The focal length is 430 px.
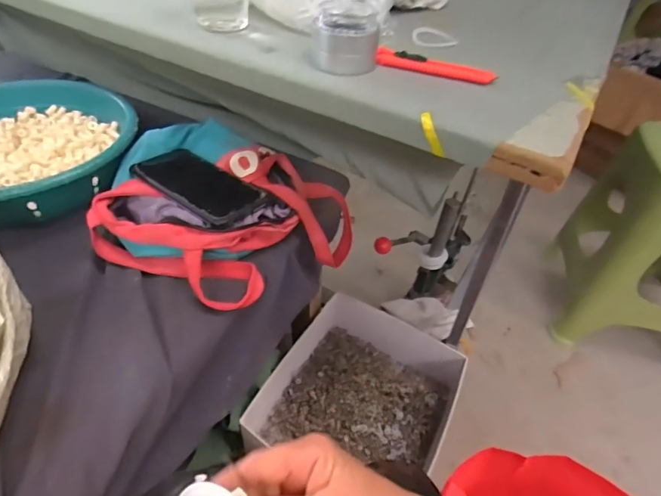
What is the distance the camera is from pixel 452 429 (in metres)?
0.870

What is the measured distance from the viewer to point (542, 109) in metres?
0.398

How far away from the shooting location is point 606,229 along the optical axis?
0.972 meters

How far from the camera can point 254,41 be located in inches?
19.50

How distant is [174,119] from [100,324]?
0.474 meters

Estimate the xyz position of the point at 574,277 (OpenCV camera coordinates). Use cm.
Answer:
(61.5, 7.5, 107.1)

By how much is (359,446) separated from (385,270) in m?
0.558

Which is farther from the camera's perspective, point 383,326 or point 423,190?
point 383,326

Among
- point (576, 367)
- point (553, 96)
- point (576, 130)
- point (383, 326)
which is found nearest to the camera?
point (576, 130)

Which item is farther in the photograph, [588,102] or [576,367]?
[576,367]

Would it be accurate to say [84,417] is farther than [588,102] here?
No

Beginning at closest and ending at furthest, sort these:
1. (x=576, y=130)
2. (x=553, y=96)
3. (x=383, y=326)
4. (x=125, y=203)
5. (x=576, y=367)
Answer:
(x=576, y=130)
(x=553, y=96)
(x=125, y=203)
(x=383, y=326)
(x=576, y=367)

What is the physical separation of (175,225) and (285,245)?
0.128 metres

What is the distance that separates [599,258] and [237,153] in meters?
0.900

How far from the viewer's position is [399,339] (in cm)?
81.6

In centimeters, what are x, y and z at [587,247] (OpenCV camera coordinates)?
(62.4, -0.1, 103.1)

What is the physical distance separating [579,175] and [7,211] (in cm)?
171.2

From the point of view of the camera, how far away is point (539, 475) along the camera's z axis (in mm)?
585

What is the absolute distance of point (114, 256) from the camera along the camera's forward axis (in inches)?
17.92

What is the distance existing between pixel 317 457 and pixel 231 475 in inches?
2.14

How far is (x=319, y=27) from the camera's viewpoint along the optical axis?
42.6 cm

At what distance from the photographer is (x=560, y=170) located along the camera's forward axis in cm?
33.5

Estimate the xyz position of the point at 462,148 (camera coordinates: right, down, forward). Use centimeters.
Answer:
(11.3, -8.5, 36.3)
